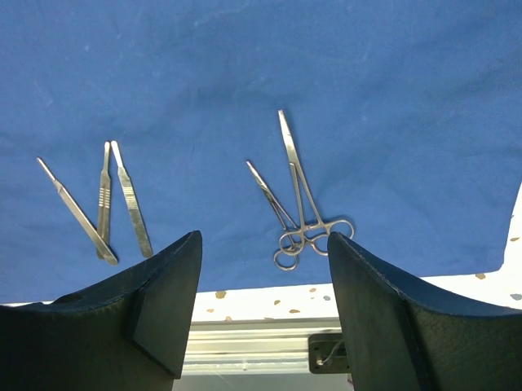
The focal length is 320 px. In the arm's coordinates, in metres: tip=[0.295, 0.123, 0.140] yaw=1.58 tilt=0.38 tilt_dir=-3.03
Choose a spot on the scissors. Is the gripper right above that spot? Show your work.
Scissors: at (296, 170)
Where the gripper would land: (272, 150)
Offset right in the picture ≈ 0.020 m
Offset up in the picture ≈ -0.017 m
Picture right, in the arm's axes = (cos(yaw), sin(yaw)) = (cos(1.58), sin(1.58)) = (-0.009, 1.000)
Picture up, in the arm's axes = (-sin(yaw), cos(yaw)) = (-1.000, -0.009)
Move = offset right × picture right + offset up × picture up = 0.020 × (-0.009, 1.000) + (-0.017) × (-1.000, -0.009) = (0.017, 0.020) m
Target = tip + move = (0.295, 0.123) + (0.017, 0.020) = (0.312, 0.143) m
Length of the move = √(0.017² + 0.020²) = 0.026 m
Lined up (within 0.02 m)? 0.026 ≥ 0.02, so no
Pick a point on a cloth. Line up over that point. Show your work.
Cloth: at (397, 93)
Where the gripper would land: (272, 150)
Offset right in the picture ≈ 0.090 m
Offset up in the picture ≈ 0.046 m
Picture right, in the arm's axes = (cos(yaw), sin(yaw)) = (cos(1.58), sin(1.58)) = (-0.009, 1.000)
Picture up, in the arm's axes = (-sin(yaw), cos(yaw)) = (-1.000, -0.009)
Move = offset right × picture right + offset up × picture up = 0.090 × (-0.009, 1.000) + 0.046 × (-1.000, -0.009) = (-0.047, 0.090) m
Target = tip + move = (0.295, 0.123) + (-0.047, 0.090) = (0.248, 0.213) m
Length of the move = √((-0.047)² + 0.090²) = 0.102 m
Lined up before the move (within 0.02 m)? 0.102 ≥ 0.02, so no
